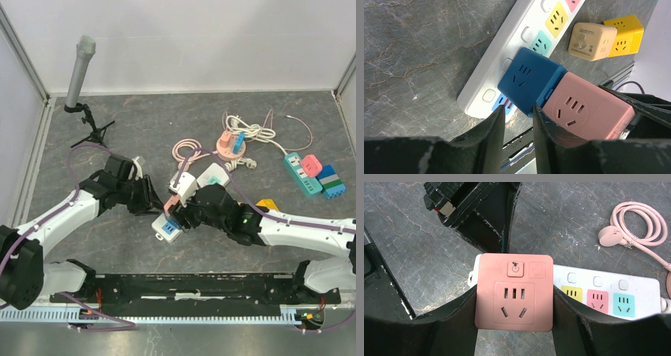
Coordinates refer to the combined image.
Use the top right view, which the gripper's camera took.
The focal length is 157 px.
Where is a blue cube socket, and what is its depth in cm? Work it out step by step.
Pixel: (528, 77)
Opposite edges: (513, 103), (545, 57)
Size in the image = sqrt((545 - 513)**2 + (103 - 57)**2) = 56 px
Real size ~ 5.7 cm
Distance from the camera = focal length * real size / size in the image = 157 * 5.7 / 56 = 16.0 cm
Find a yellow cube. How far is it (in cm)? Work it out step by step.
Pixel: (624, 36)
Opposite edges: (622, 17), (627, 54)
Size in the image = sqrt((627 - 622)**2 + (54 - 17)**2) = 37 px
Real size ~ 7.7 cm
Distance from the camera = focal length * real size / size in the image = 157 * 7.7 / 37 = 32.7 cm
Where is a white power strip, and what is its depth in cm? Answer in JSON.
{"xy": [509, 47], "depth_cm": 17.4}
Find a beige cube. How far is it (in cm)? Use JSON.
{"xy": [588, 41], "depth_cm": 26.2}
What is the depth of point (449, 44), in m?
0.16
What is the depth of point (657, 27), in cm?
55.8
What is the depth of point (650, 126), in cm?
16.6
